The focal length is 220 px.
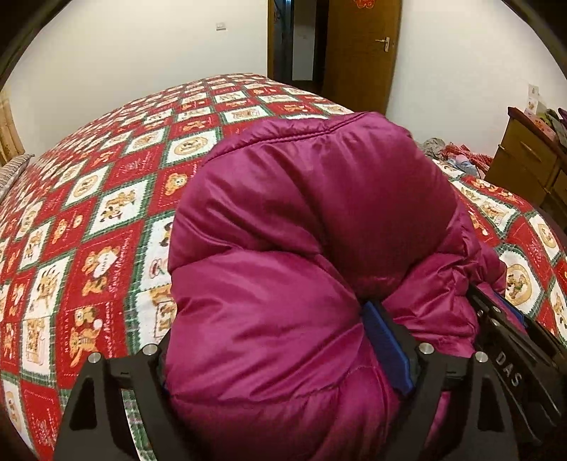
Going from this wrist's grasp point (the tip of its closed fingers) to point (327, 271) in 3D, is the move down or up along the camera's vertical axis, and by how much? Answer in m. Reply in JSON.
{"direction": "up", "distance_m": 0.023}

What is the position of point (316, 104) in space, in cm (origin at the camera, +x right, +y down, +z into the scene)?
(6.4, -27.4, 36.3)

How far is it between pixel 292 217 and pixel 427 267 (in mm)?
75

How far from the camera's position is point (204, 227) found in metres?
0.089

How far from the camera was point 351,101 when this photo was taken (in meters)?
1.699

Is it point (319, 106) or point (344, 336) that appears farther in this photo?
point (319, 106)

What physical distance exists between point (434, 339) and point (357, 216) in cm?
7.2

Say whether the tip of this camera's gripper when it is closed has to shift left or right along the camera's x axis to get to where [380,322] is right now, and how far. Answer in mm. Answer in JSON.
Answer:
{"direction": "right", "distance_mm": 42}

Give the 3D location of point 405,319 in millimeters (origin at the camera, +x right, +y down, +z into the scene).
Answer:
(59, 36, 91)

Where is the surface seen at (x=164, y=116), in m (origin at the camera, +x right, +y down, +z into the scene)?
(-0.262, -0.281, 0.366)

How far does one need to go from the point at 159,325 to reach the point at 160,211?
0.104m

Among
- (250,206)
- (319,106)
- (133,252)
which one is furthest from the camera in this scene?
(319,106)

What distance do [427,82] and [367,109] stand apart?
67.2 cm

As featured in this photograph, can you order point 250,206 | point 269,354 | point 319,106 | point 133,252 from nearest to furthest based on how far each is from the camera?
point 269,354 → point 250,206 → point 133,252 → point 319,106

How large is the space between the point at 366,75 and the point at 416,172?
6.597ft

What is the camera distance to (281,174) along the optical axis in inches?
3.45

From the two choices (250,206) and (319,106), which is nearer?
(250,206)

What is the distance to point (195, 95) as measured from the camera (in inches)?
18.62

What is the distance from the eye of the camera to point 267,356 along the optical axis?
0.064 m

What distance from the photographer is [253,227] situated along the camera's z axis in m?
0.087

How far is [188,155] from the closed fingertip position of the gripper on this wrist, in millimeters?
208

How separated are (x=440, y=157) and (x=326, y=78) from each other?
5.098 ft

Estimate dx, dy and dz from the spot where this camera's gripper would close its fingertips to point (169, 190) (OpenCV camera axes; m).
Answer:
(-0.111, -0.088, 0.058)

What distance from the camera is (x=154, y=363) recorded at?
0.063 meters

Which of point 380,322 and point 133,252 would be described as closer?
point 380,322

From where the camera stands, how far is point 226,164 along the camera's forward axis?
0.092 meters

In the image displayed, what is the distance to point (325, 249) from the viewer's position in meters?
0.096
